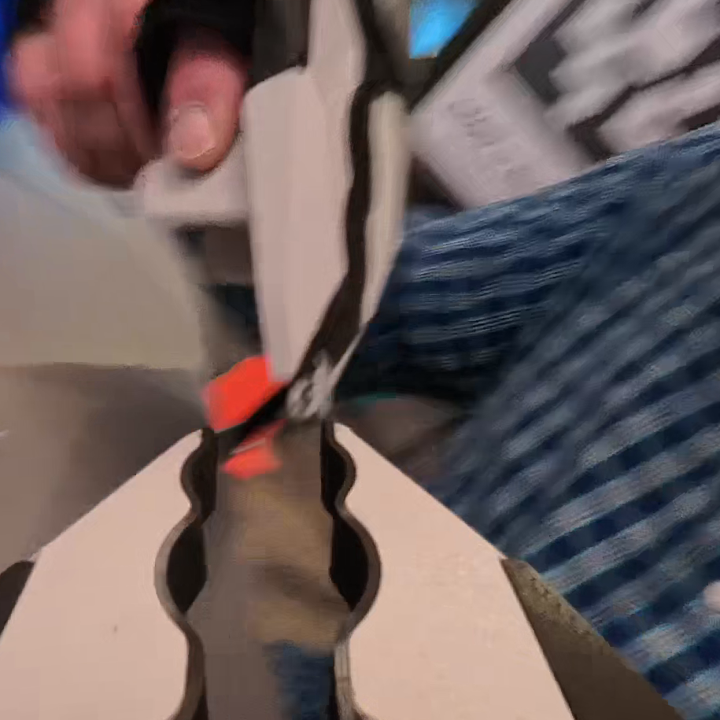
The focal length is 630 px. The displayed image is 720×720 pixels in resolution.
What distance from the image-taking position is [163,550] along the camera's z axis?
89mm

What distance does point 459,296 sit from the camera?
41.8 cm

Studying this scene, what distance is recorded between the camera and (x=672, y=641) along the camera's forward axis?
22.2cm

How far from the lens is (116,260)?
516 mm

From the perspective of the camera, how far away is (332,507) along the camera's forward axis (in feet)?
0.40

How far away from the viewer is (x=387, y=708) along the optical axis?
0.07m

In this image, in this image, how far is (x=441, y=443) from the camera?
0.41m

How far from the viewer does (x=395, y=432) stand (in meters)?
0.44

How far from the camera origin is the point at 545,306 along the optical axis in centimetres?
39.6
